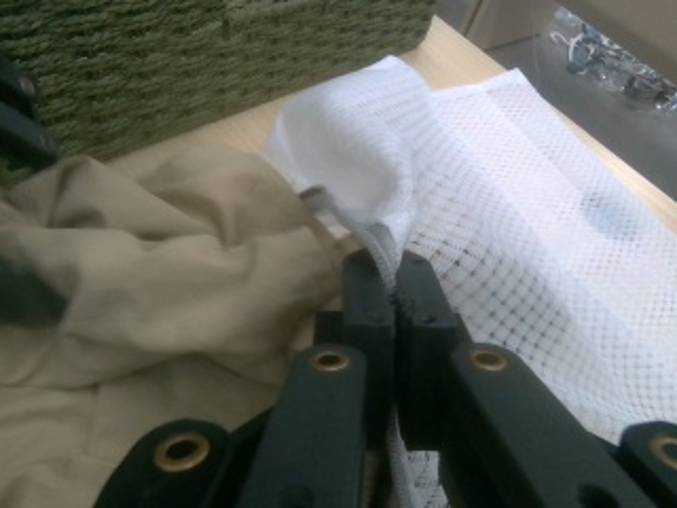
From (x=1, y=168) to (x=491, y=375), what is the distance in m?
0.280

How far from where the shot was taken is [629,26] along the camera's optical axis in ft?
4.700

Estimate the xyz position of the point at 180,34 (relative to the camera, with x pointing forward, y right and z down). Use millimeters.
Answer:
(260, -89, -124)

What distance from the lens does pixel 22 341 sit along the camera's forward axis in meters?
0.194

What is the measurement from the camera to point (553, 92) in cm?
191.5

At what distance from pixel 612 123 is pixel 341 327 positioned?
2201mm

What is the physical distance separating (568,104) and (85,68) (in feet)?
6.686

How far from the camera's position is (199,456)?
0.056 m

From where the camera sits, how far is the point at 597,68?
2043 millimetres

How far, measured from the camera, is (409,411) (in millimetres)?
79

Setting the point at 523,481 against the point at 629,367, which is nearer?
the point at 523,481

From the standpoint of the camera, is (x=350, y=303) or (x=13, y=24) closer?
(x=350, y=303)

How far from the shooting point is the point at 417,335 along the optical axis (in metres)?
0.077

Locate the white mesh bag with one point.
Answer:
(570, 244)

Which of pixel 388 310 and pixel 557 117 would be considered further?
pixel 557 117

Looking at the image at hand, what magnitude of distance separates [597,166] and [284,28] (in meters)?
0.278

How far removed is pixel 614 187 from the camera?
0.376m

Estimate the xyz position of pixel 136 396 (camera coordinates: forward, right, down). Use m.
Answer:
(0.207, -0.091, 0.065)
